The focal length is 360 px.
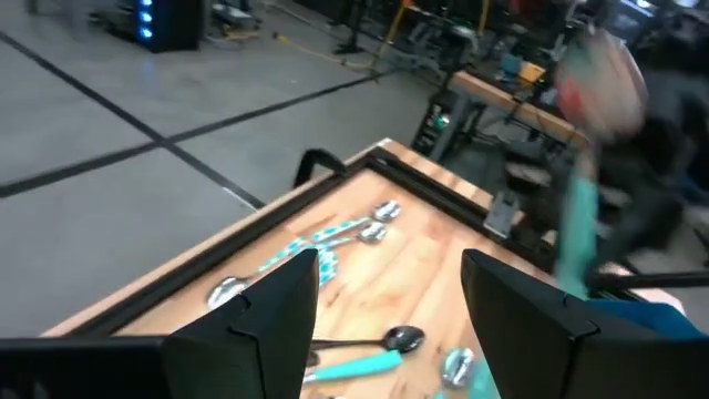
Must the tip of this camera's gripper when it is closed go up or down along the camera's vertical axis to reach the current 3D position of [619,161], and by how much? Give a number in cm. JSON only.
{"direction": "up", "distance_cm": 5.0}

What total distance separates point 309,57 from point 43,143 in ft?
9.40

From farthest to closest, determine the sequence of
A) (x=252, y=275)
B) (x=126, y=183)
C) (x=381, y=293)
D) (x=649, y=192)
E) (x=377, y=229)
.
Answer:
(x=126, y=183) > (x=377, y=229) > (x=381, y=293) > (x=252, y=275) > (x=649, y=192)

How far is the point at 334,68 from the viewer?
4010 millimetres

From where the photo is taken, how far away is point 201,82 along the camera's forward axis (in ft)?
9.10

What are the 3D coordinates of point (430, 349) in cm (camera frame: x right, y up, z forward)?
(9.6, -19.5, 47.6)

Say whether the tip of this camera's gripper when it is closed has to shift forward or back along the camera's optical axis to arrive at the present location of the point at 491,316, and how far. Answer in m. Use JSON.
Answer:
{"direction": "back", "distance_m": 0.022}

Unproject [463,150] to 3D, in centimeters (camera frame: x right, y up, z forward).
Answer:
(84.6, 42.5, 287.9)

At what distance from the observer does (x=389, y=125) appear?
127.06 inches

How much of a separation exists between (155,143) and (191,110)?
0.49 m

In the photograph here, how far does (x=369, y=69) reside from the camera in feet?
14.55

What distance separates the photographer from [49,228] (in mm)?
1383

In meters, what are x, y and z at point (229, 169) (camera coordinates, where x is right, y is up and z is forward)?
(-0.728, 0.194, 2.034)

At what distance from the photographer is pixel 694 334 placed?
58.2cm

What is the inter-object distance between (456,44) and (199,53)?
9.129 ft

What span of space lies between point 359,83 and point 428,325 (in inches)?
144.77

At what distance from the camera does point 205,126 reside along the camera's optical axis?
230.3 centimetres

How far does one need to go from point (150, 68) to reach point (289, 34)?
226.0cm

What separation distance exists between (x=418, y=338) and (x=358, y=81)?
12.480 feet

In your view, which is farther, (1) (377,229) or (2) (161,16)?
(2) (161,16)

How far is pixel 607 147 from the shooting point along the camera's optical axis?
264 millimetres

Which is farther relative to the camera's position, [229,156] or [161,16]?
[161,16]

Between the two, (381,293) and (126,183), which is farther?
(126,183)

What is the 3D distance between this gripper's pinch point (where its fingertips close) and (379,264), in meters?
0.47

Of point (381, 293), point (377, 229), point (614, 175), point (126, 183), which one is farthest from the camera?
point (126, 183)

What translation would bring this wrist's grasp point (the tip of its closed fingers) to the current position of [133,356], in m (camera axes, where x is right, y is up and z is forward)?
(-0.032, 0.004, -0.074)

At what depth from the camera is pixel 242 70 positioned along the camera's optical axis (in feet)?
10.47
